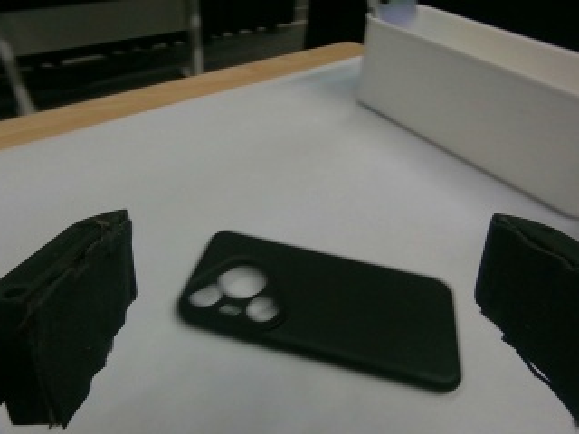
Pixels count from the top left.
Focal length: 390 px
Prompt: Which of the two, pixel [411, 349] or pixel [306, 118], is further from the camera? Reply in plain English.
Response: That's pixel [306, 118].

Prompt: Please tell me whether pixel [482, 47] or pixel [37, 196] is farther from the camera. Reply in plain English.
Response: Pixel [482, 47] is farther.

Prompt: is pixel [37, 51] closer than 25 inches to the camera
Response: No.

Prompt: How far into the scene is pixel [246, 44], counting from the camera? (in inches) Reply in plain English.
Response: Close to 94.3 inches.

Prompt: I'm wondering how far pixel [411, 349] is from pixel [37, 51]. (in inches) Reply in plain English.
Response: Roughly 68.1 inches in a straight line.

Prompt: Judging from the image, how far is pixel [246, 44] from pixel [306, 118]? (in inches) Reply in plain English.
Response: Somewhere around 86.7 inches.

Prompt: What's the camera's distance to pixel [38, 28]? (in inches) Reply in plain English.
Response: Roughly 54.5 inches from the viewpoint.

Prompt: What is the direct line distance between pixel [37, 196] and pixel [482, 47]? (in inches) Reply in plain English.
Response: Estimated: 17.7 inches.

